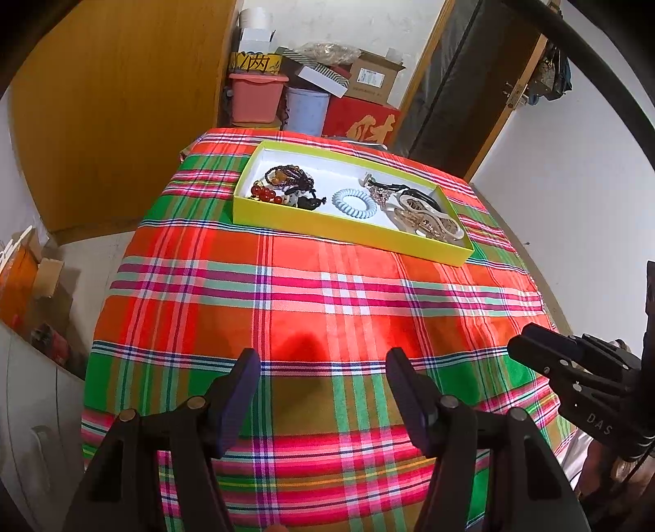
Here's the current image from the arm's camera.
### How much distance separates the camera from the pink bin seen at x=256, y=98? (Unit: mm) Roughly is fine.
Looking through the camera, the pink bin seen at x=256, y=98 is about 718 millimetres away.

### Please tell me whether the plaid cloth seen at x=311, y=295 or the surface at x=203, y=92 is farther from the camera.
As for the plaid cloth seen at x=311, y=295 and the surface at x=203, y=92, the farther away is the surface at x=203, y=92.

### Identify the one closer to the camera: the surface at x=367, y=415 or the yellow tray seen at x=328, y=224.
In the depth comparison of the surface at x=367, y=415 and the yellow tray seen at x=328, y=224, the closer one is the surface at x=367, y=415.

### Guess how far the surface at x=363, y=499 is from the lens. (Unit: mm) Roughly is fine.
The surface at x=363, y=499 appears at a camera distance of 123 millimetres.

